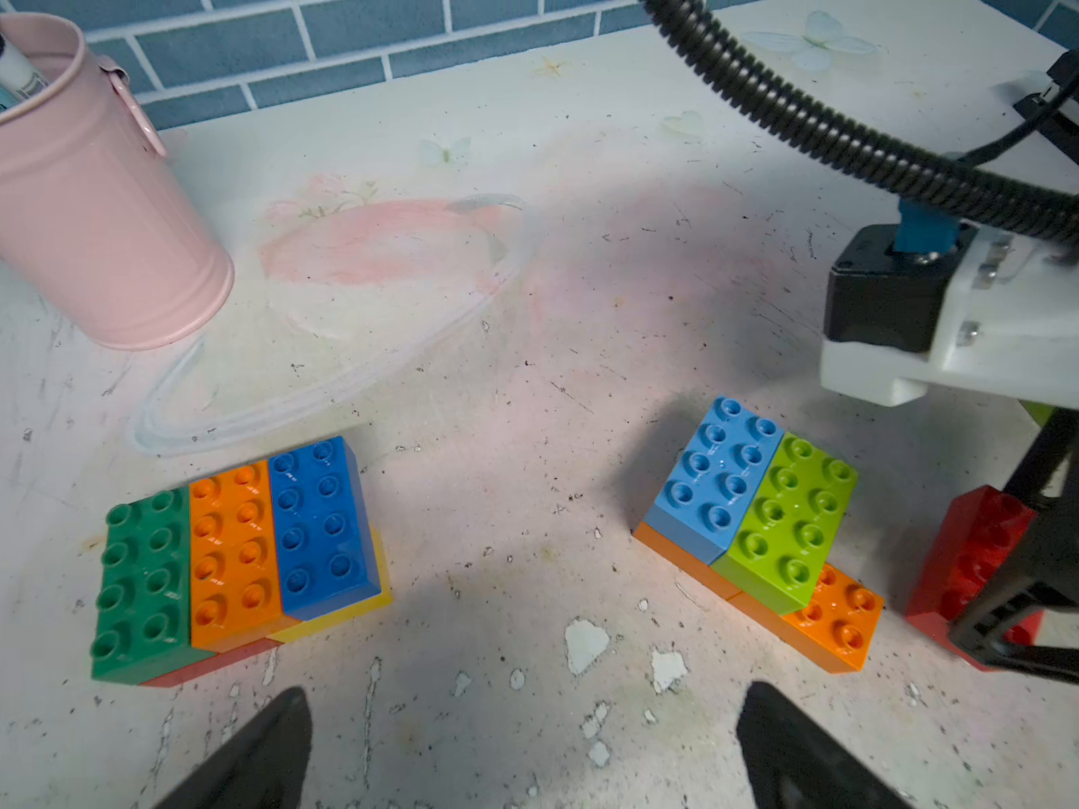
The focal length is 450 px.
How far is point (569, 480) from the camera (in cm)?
22.9
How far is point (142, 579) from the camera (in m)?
0.173
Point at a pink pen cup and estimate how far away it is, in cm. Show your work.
Pixel: (69, 210)
Opposite edges: (10, 266), (141, 110)
Size in the image = sqrt((141 - 10)**2 + (266 - 110)**2) = 204 px
Physical size ~ 9.4 cm
Depth = focal length * physical size / size in the image = 450 * 9.4 / 204 = 20.7 cm
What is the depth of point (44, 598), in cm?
20.8
